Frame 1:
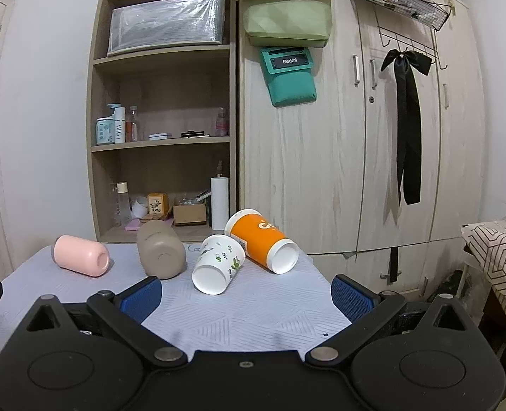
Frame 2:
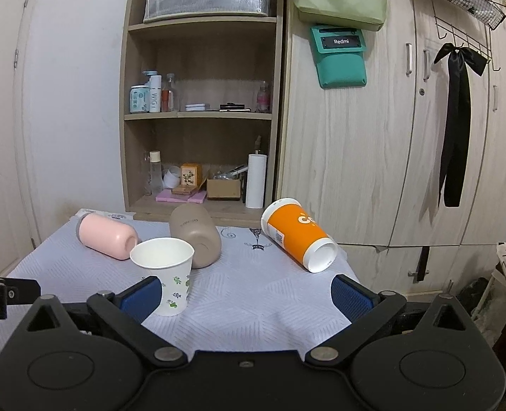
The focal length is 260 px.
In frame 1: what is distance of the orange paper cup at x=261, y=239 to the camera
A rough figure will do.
Approximately 44 cm

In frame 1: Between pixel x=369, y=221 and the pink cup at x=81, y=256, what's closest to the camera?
The pink cup at x=81, y=256

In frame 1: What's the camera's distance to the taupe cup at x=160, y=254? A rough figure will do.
Approximately 38 cm

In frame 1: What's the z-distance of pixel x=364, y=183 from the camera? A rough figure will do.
Approximately 79 cm

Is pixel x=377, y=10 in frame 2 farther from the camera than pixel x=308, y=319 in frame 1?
Yes

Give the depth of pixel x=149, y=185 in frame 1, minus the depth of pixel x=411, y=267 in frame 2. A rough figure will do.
23 cm

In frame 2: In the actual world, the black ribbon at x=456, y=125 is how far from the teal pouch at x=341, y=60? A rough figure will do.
Approximately 36 cm

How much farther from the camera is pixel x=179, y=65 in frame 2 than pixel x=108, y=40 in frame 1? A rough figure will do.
22 cm

